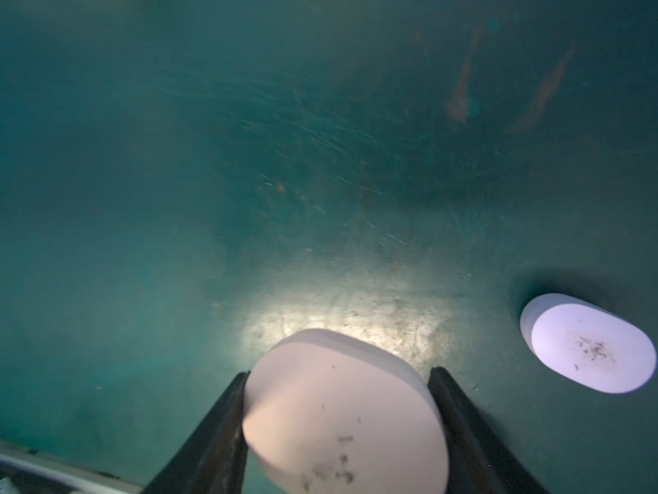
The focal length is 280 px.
Measured from the camera, the green table seen at [148, 171] is 24.6 centimetres away.
The distance between the camera and the lilac case seen at [592, 348] comes out to 15.3 centimetres.
Seen from the camera, of pixel [557, 474] and the pale pink charging case seen at [344, 423] the further one is pixel [557, 474].
Of pixel [203, 277] and pixel [56, 291], the lower depth value goes to pixel [203, 277].
In this photo, of pixel [533, 314] and pixel [391, 339], the one closer to the camera is pixel [533, 314].
The distance from the camera to pixel [328, 134] is 19.7 centimetres.
The distance from the camera to pixel [624, 424] is 18.0 centimetres.
Between the green table seen at [148, 171] and pixel [533, 314], the distance is 31.2 centimetres.
